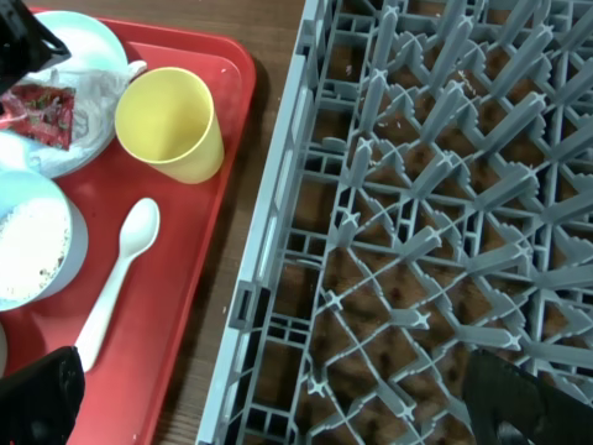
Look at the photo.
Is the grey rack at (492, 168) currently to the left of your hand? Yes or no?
no
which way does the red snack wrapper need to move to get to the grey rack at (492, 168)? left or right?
right
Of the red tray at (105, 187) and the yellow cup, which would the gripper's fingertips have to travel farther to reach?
red tray
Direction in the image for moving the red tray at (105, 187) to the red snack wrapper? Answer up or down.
up
